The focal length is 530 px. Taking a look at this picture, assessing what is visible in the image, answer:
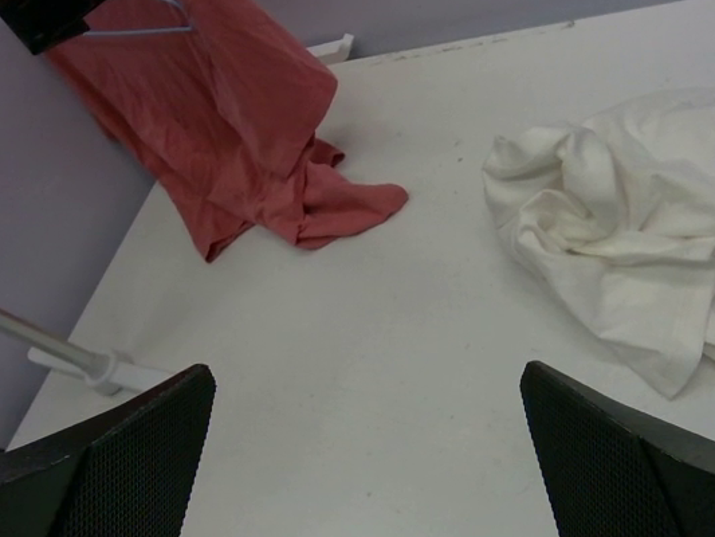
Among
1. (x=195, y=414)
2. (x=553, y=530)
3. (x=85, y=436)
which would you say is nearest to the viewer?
(x=85, y=436)

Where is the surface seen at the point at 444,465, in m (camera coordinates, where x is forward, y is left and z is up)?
(0.441, -0.075, -0.168)

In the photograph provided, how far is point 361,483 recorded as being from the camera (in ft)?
1.537

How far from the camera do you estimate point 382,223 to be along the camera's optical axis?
620 mm

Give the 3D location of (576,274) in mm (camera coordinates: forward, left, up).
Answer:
(409, -172, -5)

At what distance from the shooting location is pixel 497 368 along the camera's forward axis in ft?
1.520

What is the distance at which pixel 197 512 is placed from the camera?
0.536m

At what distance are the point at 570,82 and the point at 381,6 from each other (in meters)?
0.318

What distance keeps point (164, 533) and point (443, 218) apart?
1.645ft

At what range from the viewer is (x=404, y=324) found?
53.5cm

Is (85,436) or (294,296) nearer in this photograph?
(85,436)

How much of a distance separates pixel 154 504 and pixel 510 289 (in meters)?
0.433

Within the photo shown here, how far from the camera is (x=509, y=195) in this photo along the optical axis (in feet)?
1.483

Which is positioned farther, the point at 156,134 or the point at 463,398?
the point at 156,134

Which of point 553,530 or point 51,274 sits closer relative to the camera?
point 553,530

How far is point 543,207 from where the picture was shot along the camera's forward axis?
42.9cm

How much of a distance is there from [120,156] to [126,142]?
2.73 inches

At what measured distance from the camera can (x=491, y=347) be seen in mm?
476

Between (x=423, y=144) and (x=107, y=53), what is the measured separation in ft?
1.462

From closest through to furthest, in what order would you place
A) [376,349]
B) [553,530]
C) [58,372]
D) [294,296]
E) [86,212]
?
[553,530], [376,349], [294,296], [58,372], [86,212]

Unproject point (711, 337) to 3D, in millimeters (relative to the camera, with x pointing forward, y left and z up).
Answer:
(366, -255, -49)

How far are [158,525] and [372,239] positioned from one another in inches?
20.37

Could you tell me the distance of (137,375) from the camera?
66.2cm
